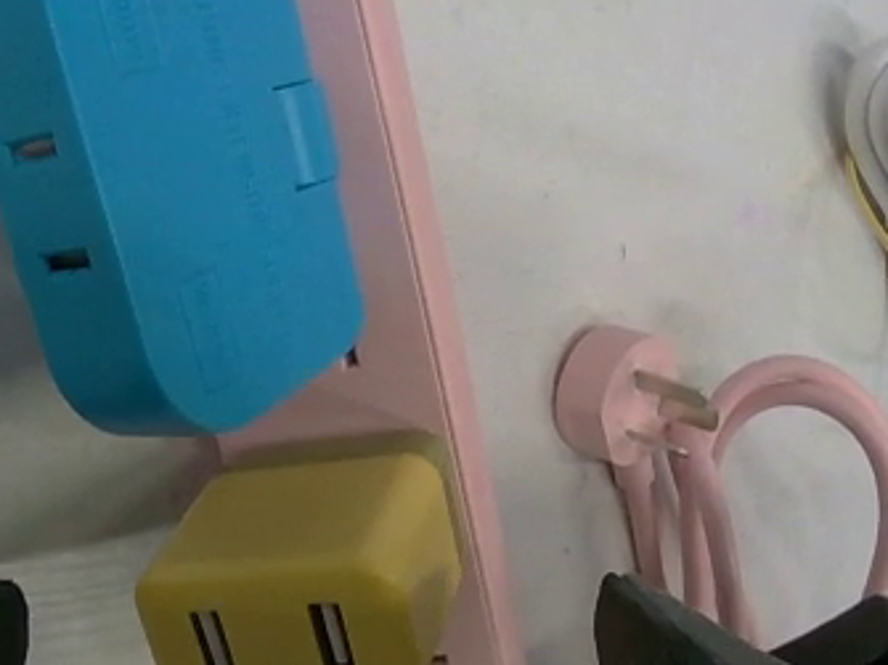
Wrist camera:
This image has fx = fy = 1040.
Is rightward gripper motion going to take it toward the blue adapter seen at (x=149, y=112)?
1: No
2: Yes
Answer:
1
To place the blue adapter seen at (x=149, y=112) at the yellow adapter seen at (x=303, y=586), would a person move it down or up in the picture?
1: up
2: down
Answer:
2
Against the blue adapter seen at (x=149, y=112), is the yellow adapter seen at (x=303, y=586) positioned right or left in this shot?
1: right
2: left
Answer:
1
